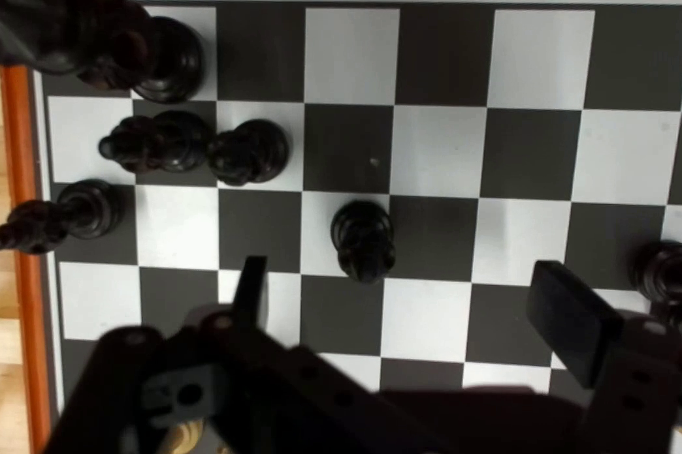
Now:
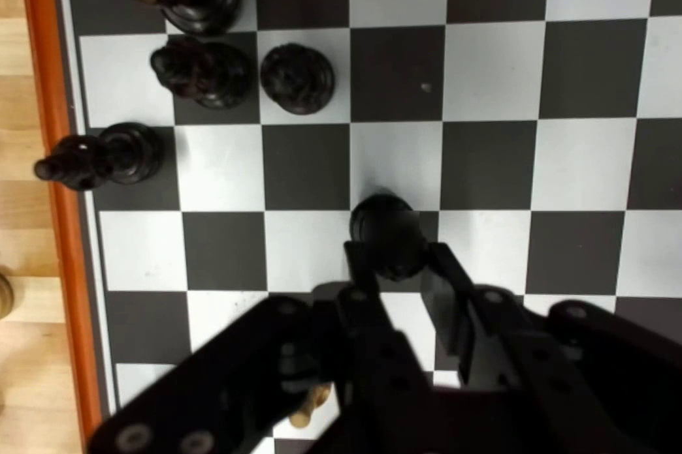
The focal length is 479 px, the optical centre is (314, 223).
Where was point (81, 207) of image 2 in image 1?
[42, 257]
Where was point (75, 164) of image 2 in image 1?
[28, 231]
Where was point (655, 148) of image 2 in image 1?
[588, 230]
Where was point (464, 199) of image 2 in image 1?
[409, 269]
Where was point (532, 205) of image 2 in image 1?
[473, 278]
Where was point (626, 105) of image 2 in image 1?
[561, 189]
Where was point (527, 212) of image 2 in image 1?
[468, 285]
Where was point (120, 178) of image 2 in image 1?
[81, 233]
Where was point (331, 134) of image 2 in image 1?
[284, 200]
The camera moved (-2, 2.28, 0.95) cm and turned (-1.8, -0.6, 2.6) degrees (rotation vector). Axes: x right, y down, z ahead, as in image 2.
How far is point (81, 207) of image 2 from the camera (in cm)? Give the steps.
Same point in image 1: (42, 257)
Lens distortion: small
With the camera's turn undone = (42, 257) rotated by (1.8, 0.6, -2.6) degrees = (51, 254)
Parallax in y = 254 − 207 = 47 px
Pixels from centre = 254 − 223 = 31 px
Depth = (focal length × move down − pixels from centre × move ahead) / parallax = (479 × 2.28 − 31 × 0.95) / 47 = (1092.12 − 29.45) / 47 = 1062.67 / 47 = 22.6 cm
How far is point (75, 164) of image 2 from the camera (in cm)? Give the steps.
Same point in image 1: (28, 231)
Lens distortion: small
With the camera's turn undone = (28, 231) rotated by (1.8, 0.6, -2.6) degrees = (35, 229)
Parallax in y = 229 − 164 = 65 px
Pixels from centre = 229 − 223 = 6 px
Depth = (focal length × move down − pixels from centre × move ahead) / parallax = (479 × 2.28 − 6 × 0.95) / 65 = (1092.12 − 5.7) / 65 = 1086.42 / 65 = 16.7 cm
